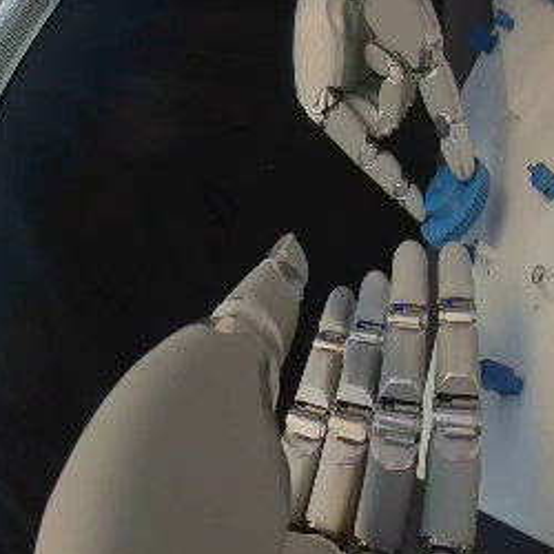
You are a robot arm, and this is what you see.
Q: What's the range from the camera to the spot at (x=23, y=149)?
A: 763 mm
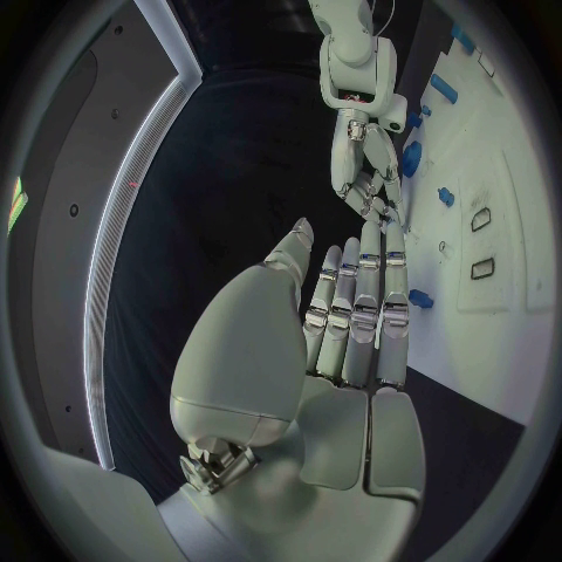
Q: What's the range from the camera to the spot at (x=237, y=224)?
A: 637 mm
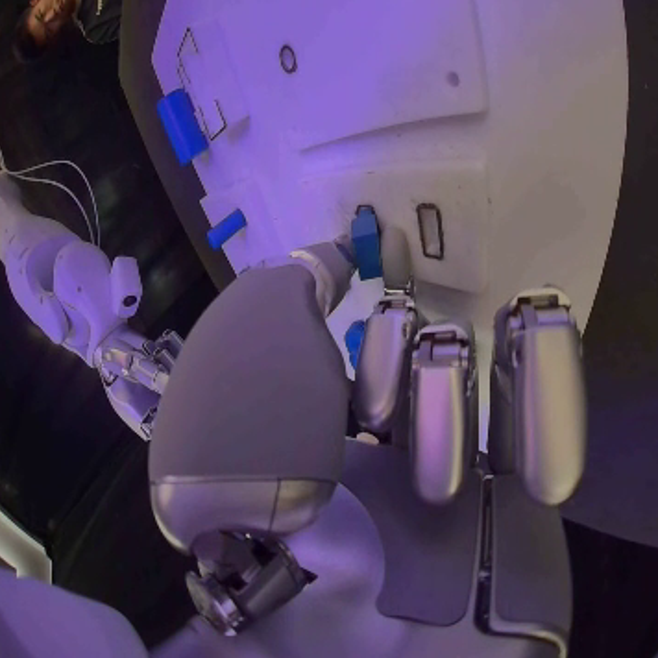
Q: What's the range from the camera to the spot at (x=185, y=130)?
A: 191 mm
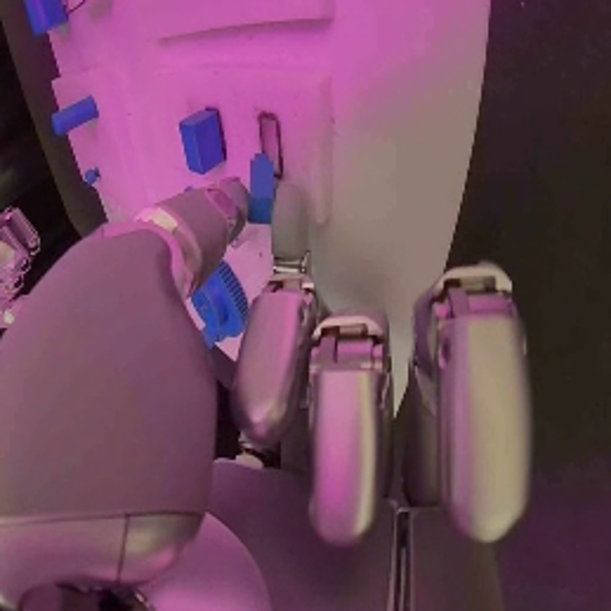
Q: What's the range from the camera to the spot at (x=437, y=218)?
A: 113 mm
